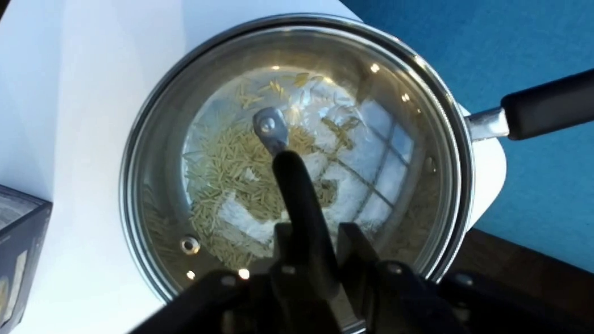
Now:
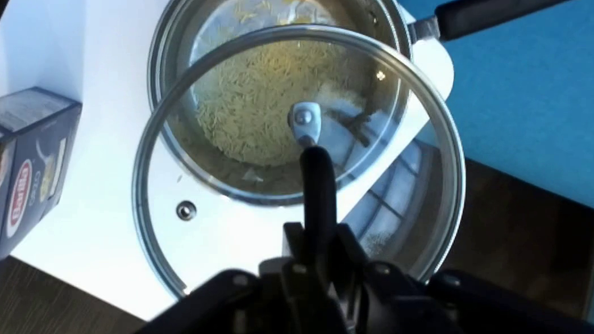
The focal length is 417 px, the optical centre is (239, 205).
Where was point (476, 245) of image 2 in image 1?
hidden
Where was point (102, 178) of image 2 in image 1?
[76, 291]
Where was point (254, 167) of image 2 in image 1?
out of view
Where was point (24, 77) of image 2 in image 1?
out of view
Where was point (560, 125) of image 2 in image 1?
out of view
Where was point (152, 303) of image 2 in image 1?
out of view
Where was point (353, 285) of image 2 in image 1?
on the gripper
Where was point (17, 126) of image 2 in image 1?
out of view
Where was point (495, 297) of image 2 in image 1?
on the gripper
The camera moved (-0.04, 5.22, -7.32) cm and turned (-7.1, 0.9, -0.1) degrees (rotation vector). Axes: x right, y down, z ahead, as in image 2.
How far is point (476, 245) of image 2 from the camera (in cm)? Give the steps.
In image 1: hidden, so can't triangulate
Depth by eye ~ 121.8 cm
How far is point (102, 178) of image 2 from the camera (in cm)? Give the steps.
In image 1: (76, 291)
Lens distortion: small
With the camera's turn undone = (76, 291) rotated by (7.1, -0.9, 0.1) degrees = (71, 238)
Parallax in y = 238 - 178 = 60 px
Pixels from centre = 238 - 205 = 33 px
Depth = (focal length * move down - pixels from centre * move ahead) / parallax = (417 * 5.22 - 33 * (-7.32)) / 60 = (2176.74 - (-241.56)) / 60 = 2418.3 / 60 = 40.3 cm
